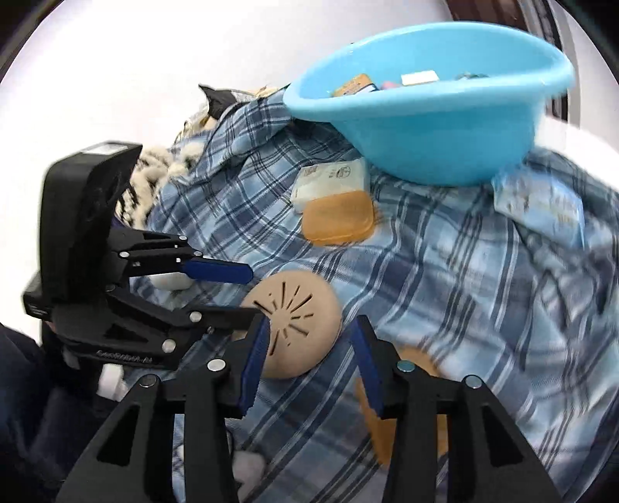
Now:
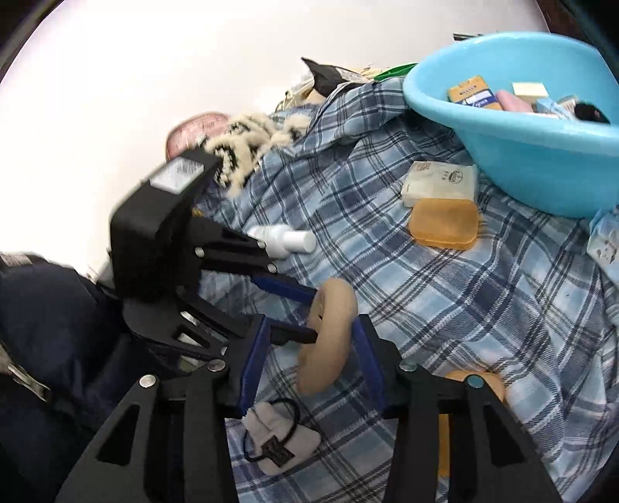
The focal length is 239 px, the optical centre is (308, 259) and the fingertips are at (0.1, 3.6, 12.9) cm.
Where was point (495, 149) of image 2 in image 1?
[381, 132]
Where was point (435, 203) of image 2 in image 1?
[325, 201]
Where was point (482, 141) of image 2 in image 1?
[366, 127]
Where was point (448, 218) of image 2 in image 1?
[341, 212]
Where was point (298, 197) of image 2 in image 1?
[196, 225]
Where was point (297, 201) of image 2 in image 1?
[195, 229]
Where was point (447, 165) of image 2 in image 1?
[334, 164]
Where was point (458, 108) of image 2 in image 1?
[337, 100]
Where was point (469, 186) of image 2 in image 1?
[357, 178]
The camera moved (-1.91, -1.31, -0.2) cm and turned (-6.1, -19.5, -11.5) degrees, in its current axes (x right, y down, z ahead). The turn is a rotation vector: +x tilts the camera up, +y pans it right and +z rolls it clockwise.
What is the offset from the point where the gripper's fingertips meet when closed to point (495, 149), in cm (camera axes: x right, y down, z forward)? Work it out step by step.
In image 1: (381, 132)
Lens distortion: too large to triangulate
Depth by eye ≈ 13.3 cm
Right of the camera ≈ 15.2 cm
Down from the camera ≈ -9.0 cm
From the fingertips = (right, down, depth) − fingertips = (15.2, -9.0, 13.3) − (0.1, 3.6, 12.9) = (15.1, -12.6, 0.4) cm
Between the fingers? no
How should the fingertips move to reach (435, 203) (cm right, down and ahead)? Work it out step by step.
In image 1: (325, 201)
Lens distortion: too large to triangulate
Depth by eye ≈ 20.3 cm
Right of the camera ≈ 12.3 cm
Down from the camera ≈ -5.4 cm
From the fingertips = (right, down, depth) − fingertips = (12.3, -5.4, 20.3) − (0.1, 3.6, 12.9) = (12.2, -9.0, 7.4) cm
Between the fingers? no
